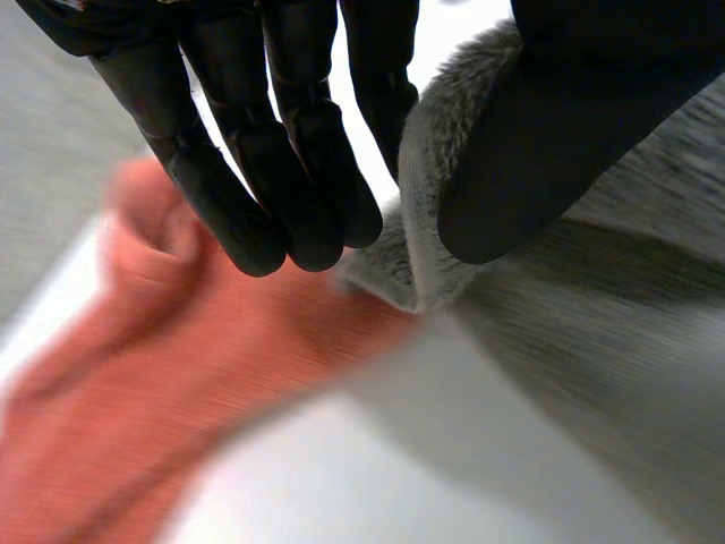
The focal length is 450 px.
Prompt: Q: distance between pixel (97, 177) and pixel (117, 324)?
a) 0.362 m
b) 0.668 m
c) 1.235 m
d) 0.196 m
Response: a

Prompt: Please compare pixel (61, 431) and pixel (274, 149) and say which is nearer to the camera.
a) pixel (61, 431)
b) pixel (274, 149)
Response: b

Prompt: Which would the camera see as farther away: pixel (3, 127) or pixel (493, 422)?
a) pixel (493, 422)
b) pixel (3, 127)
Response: b

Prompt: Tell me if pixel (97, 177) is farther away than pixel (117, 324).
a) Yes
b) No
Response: a

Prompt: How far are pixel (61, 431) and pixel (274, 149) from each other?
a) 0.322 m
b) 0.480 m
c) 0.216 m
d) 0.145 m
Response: c

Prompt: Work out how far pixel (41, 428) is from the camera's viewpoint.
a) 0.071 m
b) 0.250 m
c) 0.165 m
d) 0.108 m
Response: b

